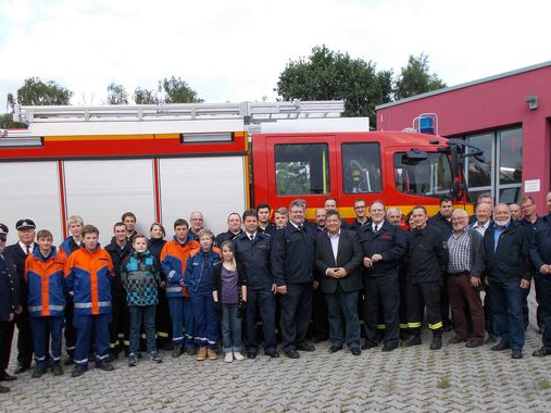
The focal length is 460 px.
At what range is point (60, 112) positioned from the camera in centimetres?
664

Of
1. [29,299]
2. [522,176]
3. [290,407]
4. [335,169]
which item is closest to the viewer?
[290,407]

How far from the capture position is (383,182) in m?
6.56

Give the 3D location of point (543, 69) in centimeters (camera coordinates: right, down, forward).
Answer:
(639, -327, 1102)

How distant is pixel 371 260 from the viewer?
554 centimetres

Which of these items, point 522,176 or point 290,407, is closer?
point 290,407

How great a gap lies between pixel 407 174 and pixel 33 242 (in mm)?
5039

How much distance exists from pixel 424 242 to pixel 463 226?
1.75 ft

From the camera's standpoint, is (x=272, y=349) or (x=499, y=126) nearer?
(x=272, y=349)

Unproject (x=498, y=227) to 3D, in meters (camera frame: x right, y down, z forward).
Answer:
(2.62, 0.25, 5.44)

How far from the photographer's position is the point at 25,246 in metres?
5.42

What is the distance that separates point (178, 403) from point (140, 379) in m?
0.85

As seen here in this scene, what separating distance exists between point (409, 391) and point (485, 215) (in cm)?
246

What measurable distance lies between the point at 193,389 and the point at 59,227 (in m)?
2.93

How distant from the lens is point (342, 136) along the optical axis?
6570mm

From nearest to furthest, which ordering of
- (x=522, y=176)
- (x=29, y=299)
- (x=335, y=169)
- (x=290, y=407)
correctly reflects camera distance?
(x=290, y=407)
(x=29, y=299)
(x=335, y=169)
(x=522, y=176)

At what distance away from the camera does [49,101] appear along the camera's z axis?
35358 mm

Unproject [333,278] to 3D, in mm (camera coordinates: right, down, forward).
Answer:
(697, 875, 5566)

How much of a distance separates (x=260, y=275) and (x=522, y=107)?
9.35 metres

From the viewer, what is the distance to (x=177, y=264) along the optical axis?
5.51 m

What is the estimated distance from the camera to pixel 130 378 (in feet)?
16.3

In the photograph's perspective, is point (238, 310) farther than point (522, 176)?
No

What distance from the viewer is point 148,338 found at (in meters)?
5.49
